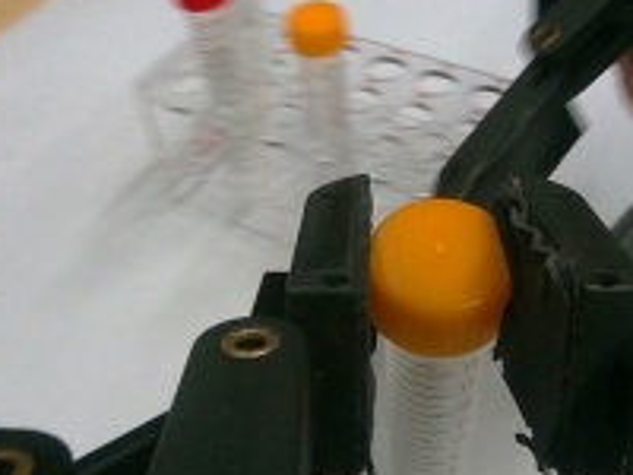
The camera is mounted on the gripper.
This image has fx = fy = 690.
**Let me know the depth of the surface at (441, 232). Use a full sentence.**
Along the camera's viewing axis, the surface at (441, 232) is 3.4 in out.

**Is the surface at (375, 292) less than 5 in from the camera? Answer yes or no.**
Yes.

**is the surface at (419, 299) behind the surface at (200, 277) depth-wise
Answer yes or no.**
No.

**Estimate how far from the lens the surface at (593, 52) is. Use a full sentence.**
The surface at (593, 52) sits 6.0 in from the camera.

